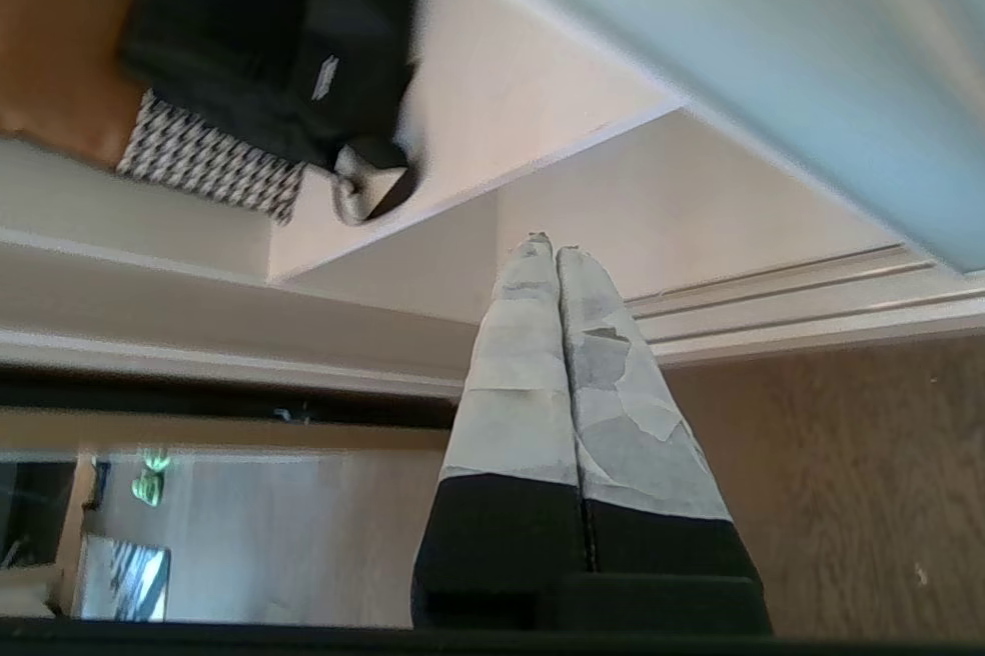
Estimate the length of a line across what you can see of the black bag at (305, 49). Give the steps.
Real size ≈ 30.5 cm
Endpoints: (123, 37), (408, 56)
Apparent size = √((408 − 123)² + (56 − 37)²) = 286 px
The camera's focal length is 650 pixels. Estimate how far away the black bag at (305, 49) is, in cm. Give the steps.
Distance = focal length × real size / apparent size = 650 × 30.5 / 286 = 69.3 cm
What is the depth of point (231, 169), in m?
0.836
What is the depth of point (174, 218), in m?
0.867
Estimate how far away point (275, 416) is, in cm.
112.2
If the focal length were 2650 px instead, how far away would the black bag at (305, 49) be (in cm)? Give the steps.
Distance = focal length × real size / apparent size = 2650 × 30.5 / 286 = 282.6 cm
